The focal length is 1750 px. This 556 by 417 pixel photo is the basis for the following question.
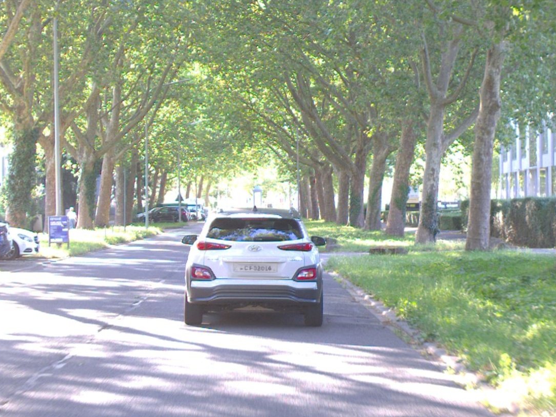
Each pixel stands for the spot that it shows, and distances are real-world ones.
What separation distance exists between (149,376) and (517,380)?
11.2 ft

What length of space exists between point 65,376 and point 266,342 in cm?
493

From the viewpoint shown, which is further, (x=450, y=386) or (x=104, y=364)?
(x=104, y=364)

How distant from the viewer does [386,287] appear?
1256 inches

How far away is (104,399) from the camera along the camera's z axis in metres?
13.9

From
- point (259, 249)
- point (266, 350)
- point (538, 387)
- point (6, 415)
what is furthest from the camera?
point (259, 249)

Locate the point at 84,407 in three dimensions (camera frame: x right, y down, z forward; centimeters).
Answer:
(-148, 151, 1343)

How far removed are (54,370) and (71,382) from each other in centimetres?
123

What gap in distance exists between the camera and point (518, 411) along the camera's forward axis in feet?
44.0

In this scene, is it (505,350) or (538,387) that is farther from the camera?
(505,350)

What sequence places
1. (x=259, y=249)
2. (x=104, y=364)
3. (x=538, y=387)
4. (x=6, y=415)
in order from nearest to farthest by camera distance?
(x=6, y=415) < (x=538, y=387) < (x=104, y=364) < (x=259, y=249)

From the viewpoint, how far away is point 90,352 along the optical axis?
18.7 meters

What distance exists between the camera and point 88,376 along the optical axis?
15891 millimetres

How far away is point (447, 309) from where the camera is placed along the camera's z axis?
78.3ft

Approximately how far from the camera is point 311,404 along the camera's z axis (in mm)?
13735

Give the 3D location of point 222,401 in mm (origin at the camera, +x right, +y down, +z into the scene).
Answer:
(-437, 1520, 13892)

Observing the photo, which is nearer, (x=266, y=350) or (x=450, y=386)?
(x=450, y=386)

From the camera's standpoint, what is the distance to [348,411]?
1332 cm

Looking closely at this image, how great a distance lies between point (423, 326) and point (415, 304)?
291cm

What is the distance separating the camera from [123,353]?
18.6 metres

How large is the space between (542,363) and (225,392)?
11.9 ft

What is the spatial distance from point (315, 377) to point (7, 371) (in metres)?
2.93

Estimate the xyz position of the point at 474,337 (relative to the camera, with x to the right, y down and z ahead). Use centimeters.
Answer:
(214, 140, 1909)
